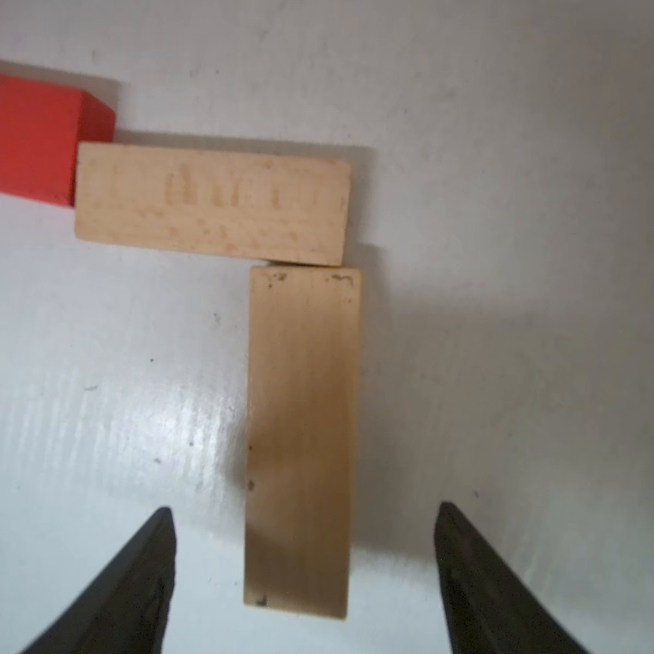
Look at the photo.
What distance is the pale plank @ (299,442) from the robot's fingertips? Answer in centimetres.
2.2cm in a straight line.
